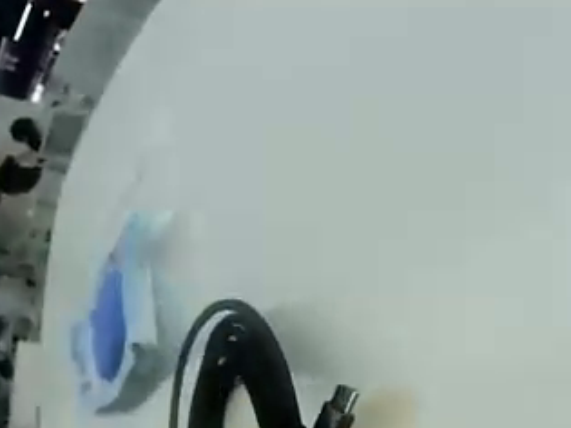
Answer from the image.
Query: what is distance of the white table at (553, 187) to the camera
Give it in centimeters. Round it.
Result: 9 centimeters.
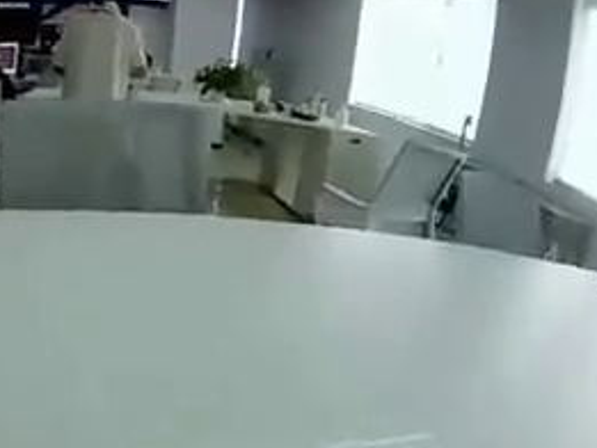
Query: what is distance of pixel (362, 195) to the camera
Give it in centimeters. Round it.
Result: 339 centimeters.
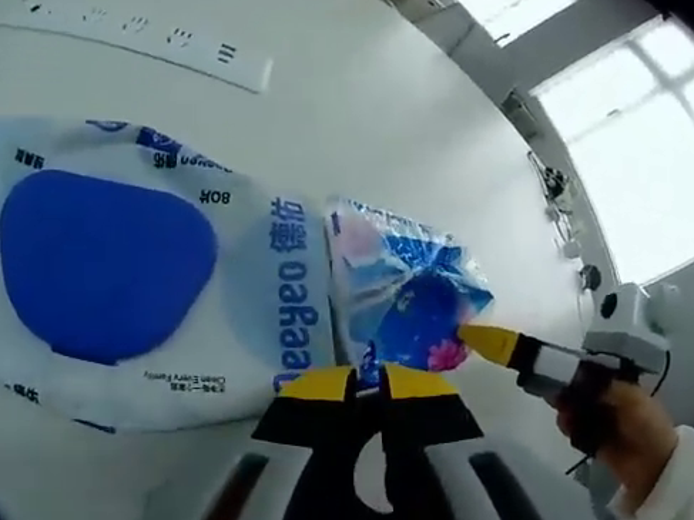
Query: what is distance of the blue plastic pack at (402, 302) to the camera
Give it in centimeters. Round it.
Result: 17 centimeters.
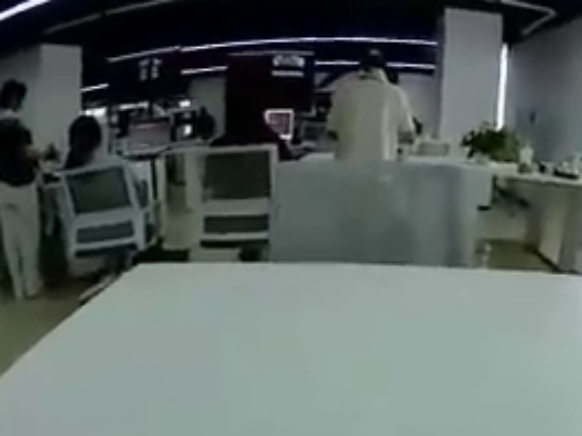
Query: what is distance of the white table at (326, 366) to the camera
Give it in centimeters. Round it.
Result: 49 centimeters.
